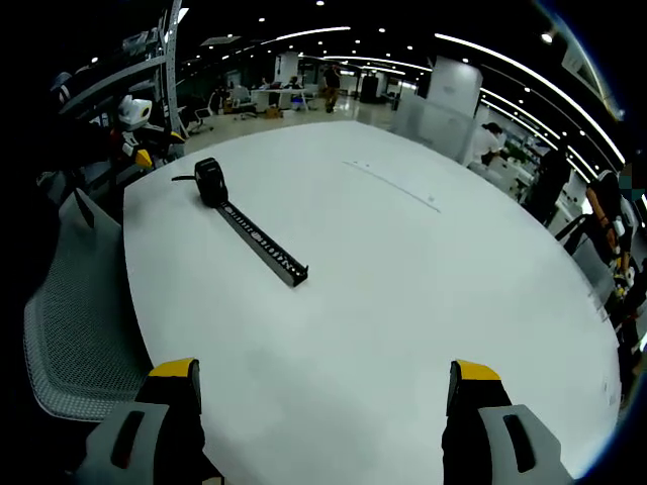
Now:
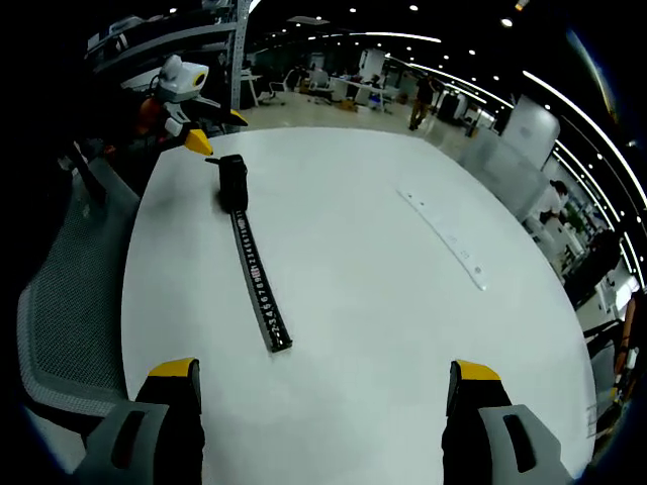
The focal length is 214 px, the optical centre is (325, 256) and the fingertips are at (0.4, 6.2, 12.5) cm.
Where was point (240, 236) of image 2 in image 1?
[232, 219]
